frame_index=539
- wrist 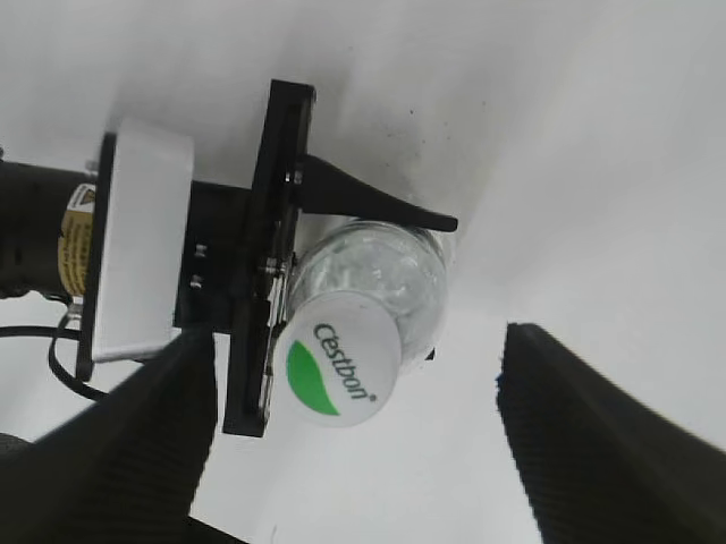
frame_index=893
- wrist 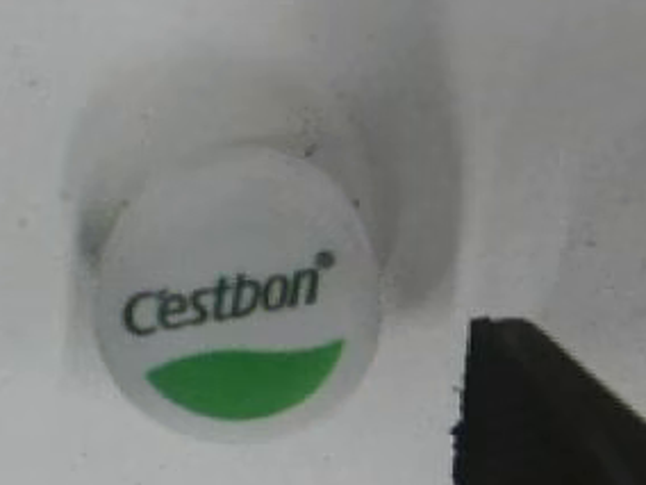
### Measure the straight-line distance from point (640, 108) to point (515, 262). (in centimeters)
About 2.1 cm

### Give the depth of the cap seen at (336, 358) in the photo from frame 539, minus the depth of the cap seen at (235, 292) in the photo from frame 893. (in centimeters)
2.2 cm

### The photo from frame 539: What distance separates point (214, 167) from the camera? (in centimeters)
About 31.1 cm

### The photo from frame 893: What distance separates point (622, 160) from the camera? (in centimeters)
About 12.1 cm

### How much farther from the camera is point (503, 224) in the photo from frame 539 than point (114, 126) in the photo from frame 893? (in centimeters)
17.8 cm

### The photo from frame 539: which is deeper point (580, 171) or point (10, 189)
Point (580, 171)

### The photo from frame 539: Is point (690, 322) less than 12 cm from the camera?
No

